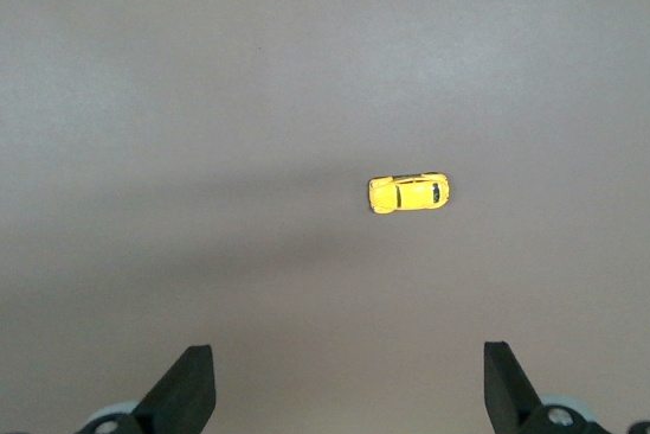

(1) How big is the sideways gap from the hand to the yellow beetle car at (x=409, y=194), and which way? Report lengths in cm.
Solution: 5.1 to the right
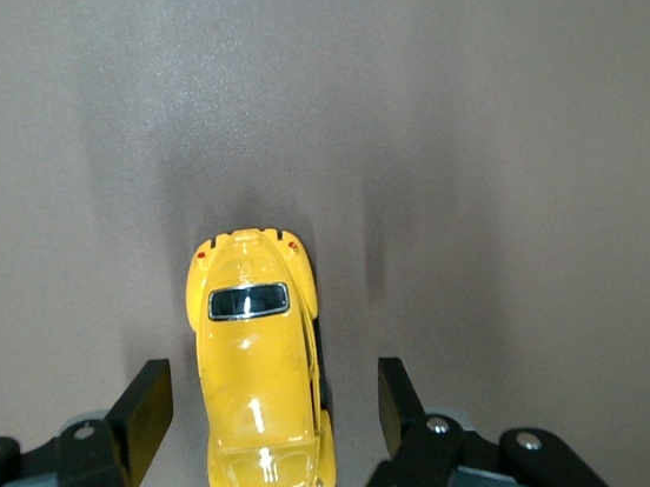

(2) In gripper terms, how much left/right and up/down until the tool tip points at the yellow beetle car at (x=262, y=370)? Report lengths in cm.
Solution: 0.4 to the left, 0.7 up
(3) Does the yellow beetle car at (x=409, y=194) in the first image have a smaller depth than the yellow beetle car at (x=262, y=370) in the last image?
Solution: No
